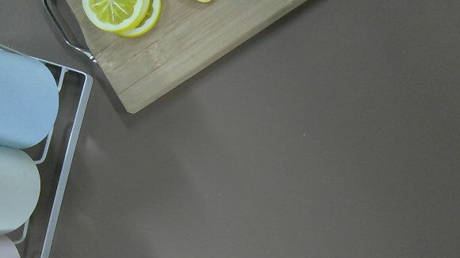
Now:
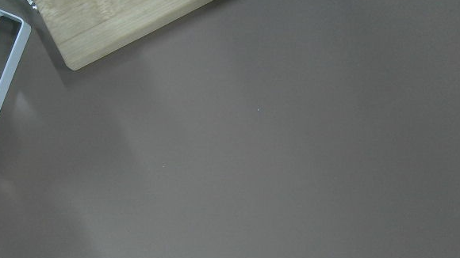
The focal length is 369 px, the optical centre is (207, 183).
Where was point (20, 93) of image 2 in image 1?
[89, 137]
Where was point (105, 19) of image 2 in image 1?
[157, 66]
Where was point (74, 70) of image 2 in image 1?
[133, 113]
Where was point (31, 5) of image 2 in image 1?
[91, 59]
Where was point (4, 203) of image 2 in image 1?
[84, 233]
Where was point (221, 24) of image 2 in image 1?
[263, 57]
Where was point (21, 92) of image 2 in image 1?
[90, 135]
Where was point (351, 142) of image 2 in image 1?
[397, 158]
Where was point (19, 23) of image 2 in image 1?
[83, 75]
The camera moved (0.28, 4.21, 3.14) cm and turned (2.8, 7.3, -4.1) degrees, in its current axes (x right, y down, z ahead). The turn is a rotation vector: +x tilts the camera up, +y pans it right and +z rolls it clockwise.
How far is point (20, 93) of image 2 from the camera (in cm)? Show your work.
In image 1: (89, 137)
Lens distortion: small
Without the rotation = (89, 137) rotated by (-2.8, -7.3, 4.1) degrees = (39, 143)
Parallax in y = 143 - 93 = 50 px
Pixels from centre = 143 - 183 = -40 px
Depth = (focal length * move down - pixels from centre * move ahead) / parallax = (369 * 4.21 - (-40) * 3.14) / 50 = (1553.49 - (-125.6)) / 50 = 1679.09 / 50 = 33.6 cm
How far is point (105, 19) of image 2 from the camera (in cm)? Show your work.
In image 1: (157, 66)
Lens distortion: small
Without the rotation = (157, 66) rotated by (-2.8, -7.3, 4.1) degrees = (117, 78)
Parallax in y = 78 - 19 = 59 px
Pixels from centre = 78 - 183 = -105 px
Depth = (focal length * move down - pixels from centre * move ahead) / parallax = (369 * 4.21 - (-105) * 3.14) / 59 = (1553.49 - (-329.7)) / 59 = 1883.19 / 59 = 31.9 cm
